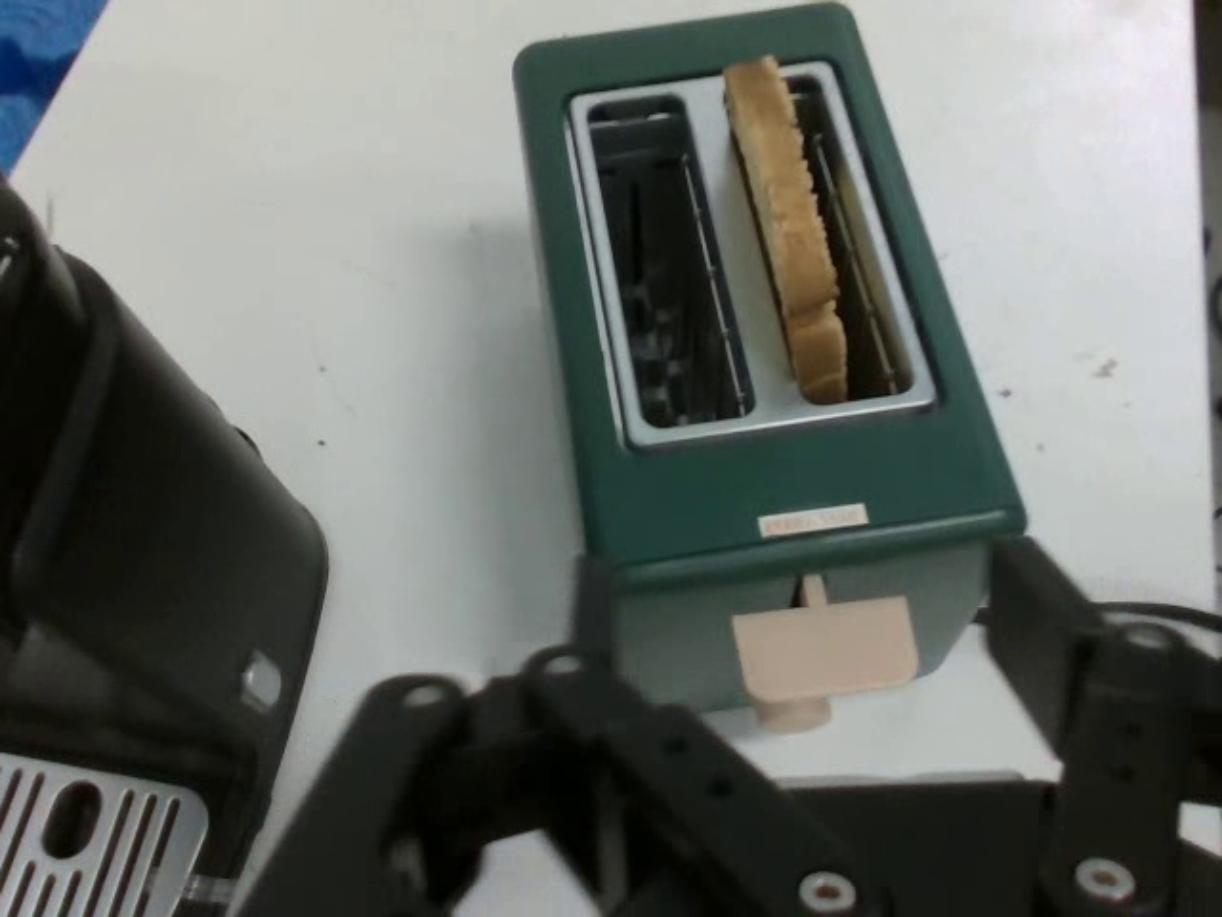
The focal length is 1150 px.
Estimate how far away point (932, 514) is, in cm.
32.1
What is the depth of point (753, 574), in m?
0.319
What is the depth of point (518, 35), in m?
0.637
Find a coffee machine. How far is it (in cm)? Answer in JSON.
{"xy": [134, 575], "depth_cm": 33.8}
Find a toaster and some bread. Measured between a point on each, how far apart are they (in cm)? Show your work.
Toaster: at (802, 488), depth ≈ 32.5 cm
Bread: at (783, 213), depth ≈ 31.8 cm
Offset in the image plane ≈ 7.6 cm
Depth offset = 32.5 - 31.8 = 0.7 cm
Distance = √(offset in the image plane² + depth offset²) = √(7.6² + 0.7²) = 7.6 cm
